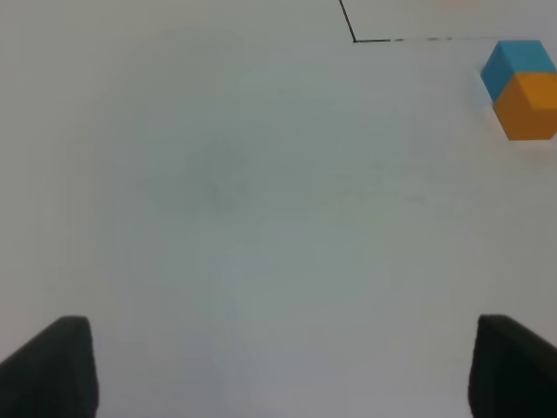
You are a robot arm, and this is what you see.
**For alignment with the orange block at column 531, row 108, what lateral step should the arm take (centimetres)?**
Right: 19.8 cm

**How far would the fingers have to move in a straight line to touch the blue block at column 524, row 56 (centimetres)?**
43.0 cm

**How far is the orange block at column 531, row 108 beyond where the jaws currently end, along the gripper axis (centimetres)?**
33.4 cm

